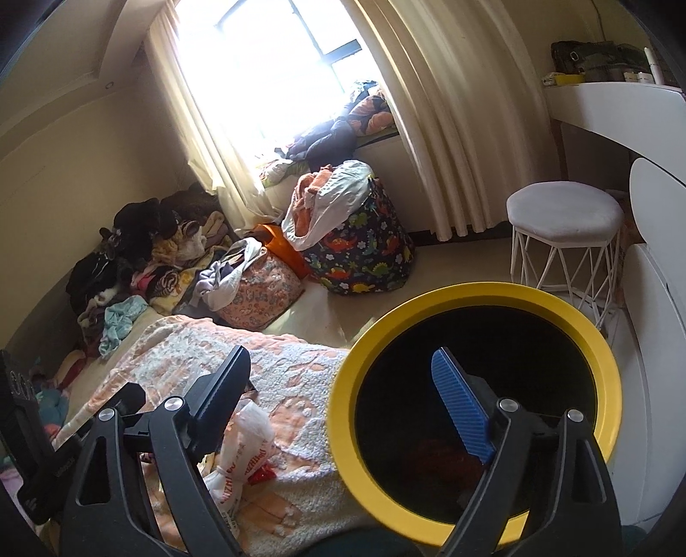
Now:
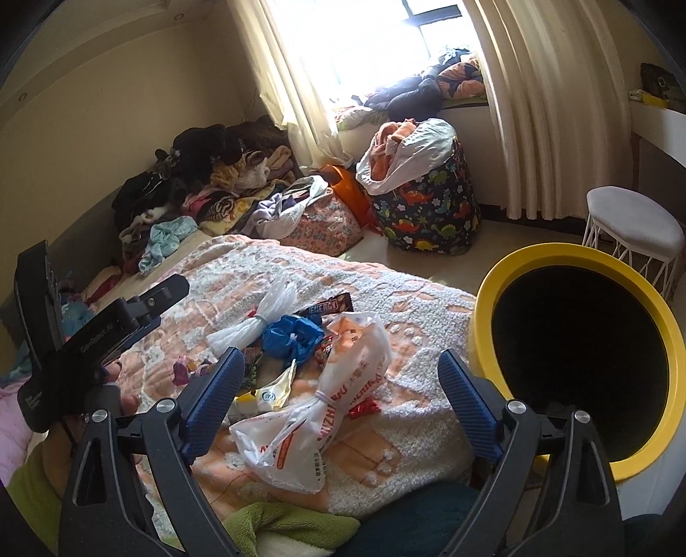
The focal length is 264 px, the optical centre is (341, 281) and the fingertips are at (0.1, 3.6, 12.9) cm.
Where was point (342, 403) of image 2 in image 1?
[236, 475]
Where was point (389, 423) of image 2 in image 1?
[285, 486]
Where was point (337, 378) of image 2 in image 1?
[227, 456]
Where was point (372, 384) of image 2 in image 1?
[259, 457]
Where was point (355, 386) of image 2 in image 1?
[241, 462]
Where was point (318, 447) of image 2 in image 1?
[226, 508]
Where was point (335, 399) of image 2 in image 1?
[229, 472]
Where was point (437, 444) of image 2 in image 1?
[334, 500]
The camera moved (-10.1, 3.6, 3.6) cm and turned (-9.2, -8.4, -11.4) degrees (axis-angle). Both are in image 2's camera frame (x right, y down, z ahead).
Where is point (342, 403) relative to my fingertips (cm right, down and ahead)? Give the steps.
Match in image 1: (236, 475)
Lens distortion: too large to triangulate
Depth by eye ≈ 18.7 cm
Right of the camera ≈ 0.0 cm
Down from the camera ≈ 9.3 cm
From the fingertips = (right, down, depth) − fingertips = (0.0, 9.3, 18.7) − (0.1, 3.6, 12.9) = (-0.1, 5.7, 5.8) cm
Between the fingers? no
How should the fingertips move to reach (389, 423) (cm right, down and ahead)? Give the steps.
Match in image 1: (285, 486)
Lens distortion: too large to triangulate
Depth by eye ≈ 19.9 cm
Right of the camera ≈ 4.1 cm
Down from the camera ≈ 12.1 cm
From the fingertips = (right, down, depth) − fingertips = (4.1, 12.1, 19.9) − (0.1, 3.6, 12.9) = (4.0, 8.5, 7.0) cm
Between the fingers? no
